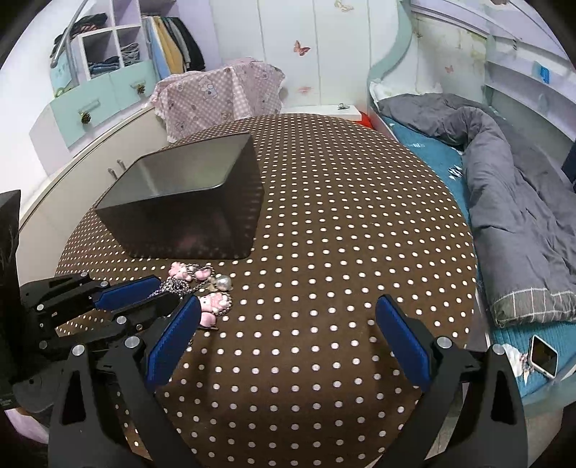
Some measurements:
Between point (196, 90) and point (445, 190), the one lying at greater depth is point (196, 90).
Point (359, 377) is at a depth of 4.0 inches.
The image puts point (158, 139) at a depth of 37.7 inches.
